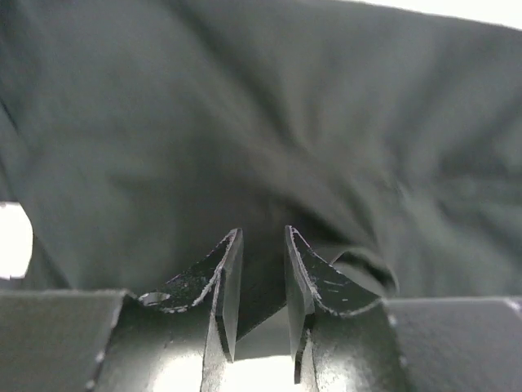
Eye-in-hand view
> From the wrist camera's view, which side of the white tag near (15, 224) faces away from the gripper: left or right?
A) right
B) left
B
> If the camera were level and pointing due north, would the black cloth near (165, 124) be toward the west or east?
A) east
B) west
B
